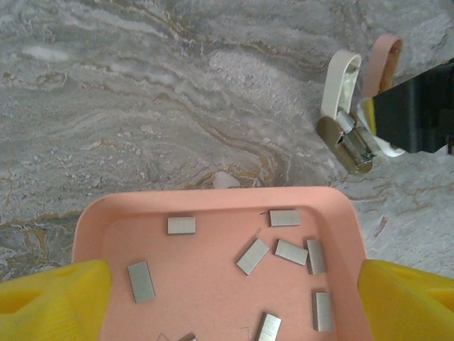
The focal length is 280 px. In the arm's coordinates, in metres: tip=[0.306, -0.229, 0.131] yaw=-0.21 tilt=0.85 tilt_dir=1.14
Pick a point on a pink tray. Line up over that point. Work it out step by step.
Pink tray: at (207, 298)
Going straight down, the gripper lands at: (194, 278)
Error right in the picture ≈ 0.010 m
Error up in the picture ≈ -0.012 m
Picture right, in the arm's axes = (cos(yaw), sin(yaw)) = (cos(-0.21), sin(-0.21)) = (0.978, -0.208)
Picture up, in the arm's axes = (-sin(yaw), cos(yaw)) = (0.208, 0.978)
Move = error right × picture right + error up × picture up = 0.010 × (0.978, -0.208) + (-0.012) × (0.208, 0.978) = (0.007, -0.014) m
Target = tip + move = (0.306, -0.229) + (0.007, -0.014) = (0.313, -0.243) m
Length of the move = √(0.007² + (-0.014)²) = 0.016 m
Lined up before the move (within 0.02 m)? 0.016 < 0.02, so yes
